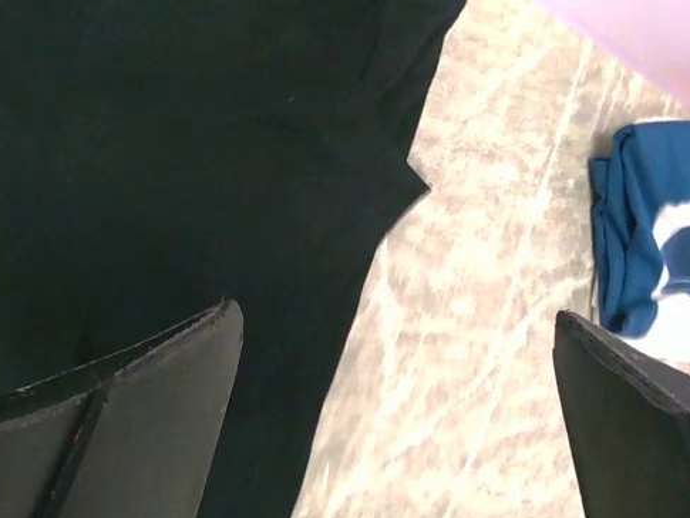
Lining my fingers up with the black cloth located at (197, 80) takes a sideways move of 10.9 centimetres left.
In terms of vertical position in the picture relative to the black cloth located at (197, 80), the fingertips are further down.
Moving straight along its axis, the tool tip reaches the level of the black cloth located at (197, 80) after 16.5 centimetres.
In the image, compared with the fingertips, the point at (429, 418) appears lower.
